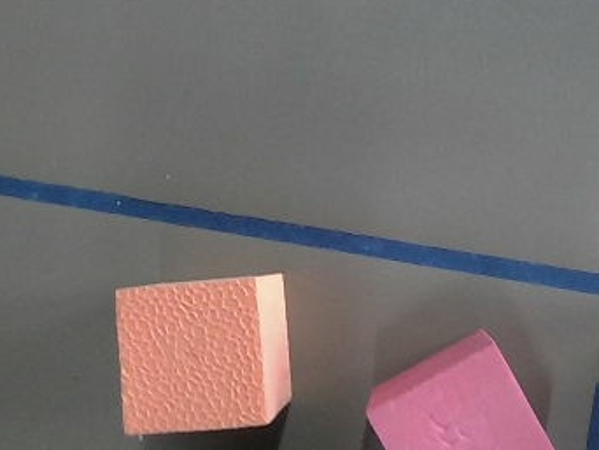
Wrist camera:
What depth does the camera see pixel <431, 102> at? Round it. 15 inches.
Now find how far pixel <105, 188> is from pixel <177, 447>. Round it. 5 inches.
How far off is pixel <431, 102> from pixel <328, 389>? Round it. 6 inches.
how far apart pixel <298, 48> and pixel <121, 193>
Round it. 4 inches.
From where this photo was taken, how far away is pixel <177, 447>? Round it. 16 inches.
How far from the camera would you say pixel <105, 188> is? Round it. 16 inches.
